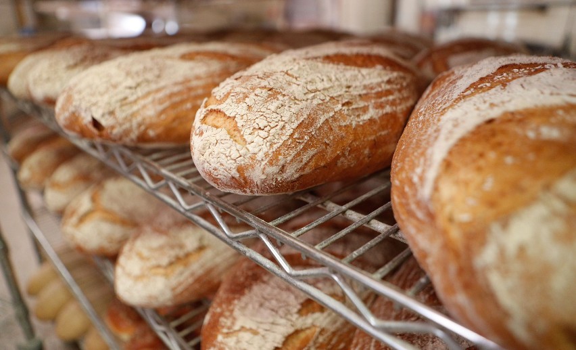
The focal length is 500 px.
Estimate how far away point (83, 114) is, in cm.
59.6
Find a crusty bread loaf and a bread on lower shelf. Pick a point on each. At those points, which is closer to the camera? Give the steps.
Crusty bread loaf: at (304, 118), depth: about 48.9 cm
Bread on lower shelf: at (170, 263), depth: about 65.7 cm
Compare the depths: 48.9 < 65.7
Answer: crusty bread loaf
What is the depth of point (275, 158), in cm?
47.3
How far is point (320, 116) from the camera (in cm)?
49.9
